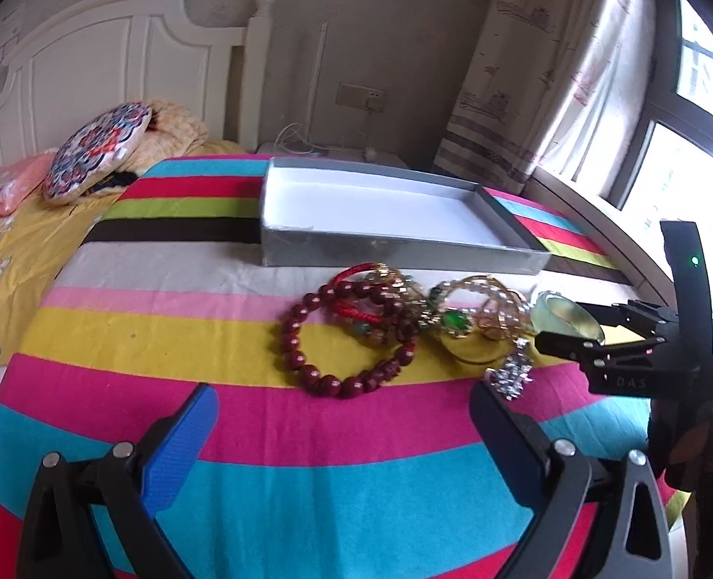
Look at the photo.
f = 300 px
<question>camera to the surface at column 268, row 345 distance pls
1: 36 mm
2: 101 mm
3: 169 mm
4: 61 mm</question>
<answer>3: 169 mm</answer>
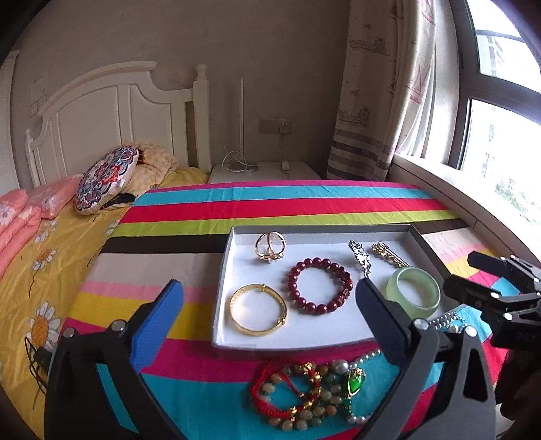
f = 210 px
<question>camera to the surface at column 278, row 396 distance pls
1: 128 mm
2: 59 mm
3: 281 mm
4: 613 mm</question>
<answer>1: 128 mm</answer>
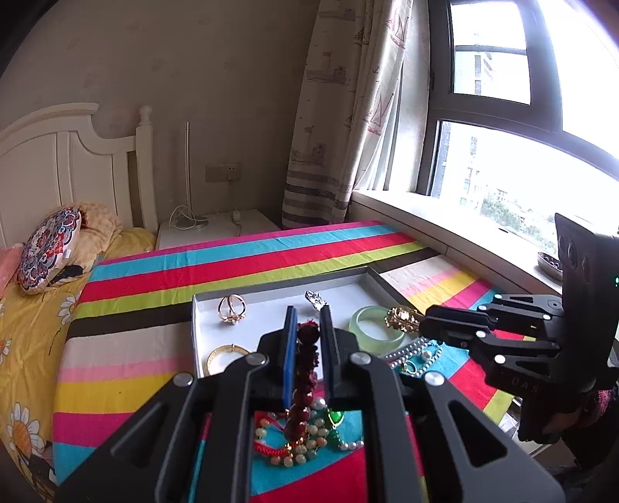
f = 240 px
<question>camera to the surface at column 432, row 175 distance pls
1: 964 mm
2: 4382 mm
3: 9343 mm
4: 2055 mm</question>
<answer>1: 964 mm</answer>
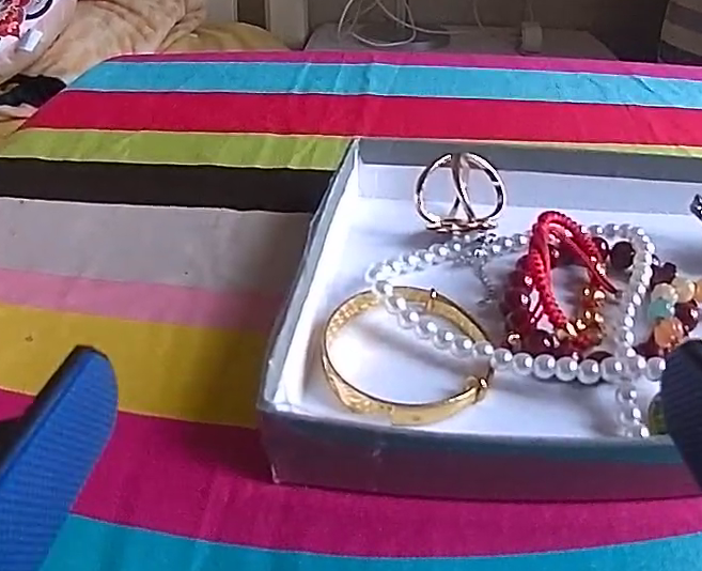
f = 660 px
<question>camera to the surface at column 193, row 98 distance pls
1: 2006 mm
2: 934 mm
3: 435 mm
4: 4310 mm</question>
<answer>3: 435 mm</answer>
